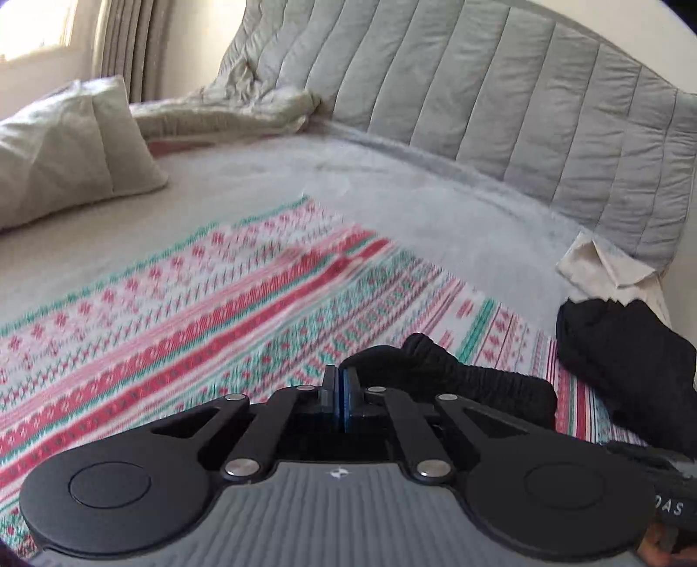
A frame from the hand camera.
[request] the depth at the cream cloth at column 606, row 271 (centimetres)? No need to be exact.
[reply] 50 cm.
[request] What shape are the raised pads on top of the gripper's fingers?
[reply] Round, like discs
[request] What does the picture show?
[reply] A black and grey gripper reaches over a bed covered with a patterned cloth, with dark crumpled fabric lying on it.
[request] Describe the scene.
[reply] A gripper is held over a bed with a grey sheet and a patterned red, green and white cloth spread across it. Dark crumpled fabric lies near the gripper and at the right, beside a small cream piece. A grey pillow is on the left, and a quilted grey headboard or cover rises at the back.
